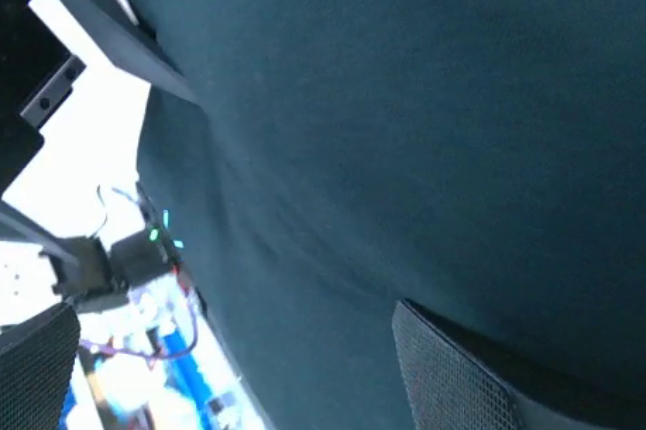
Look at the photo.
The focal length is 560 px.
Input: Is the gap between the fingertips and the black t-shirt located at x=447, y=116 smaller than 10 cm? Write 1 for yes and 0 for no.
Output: 1
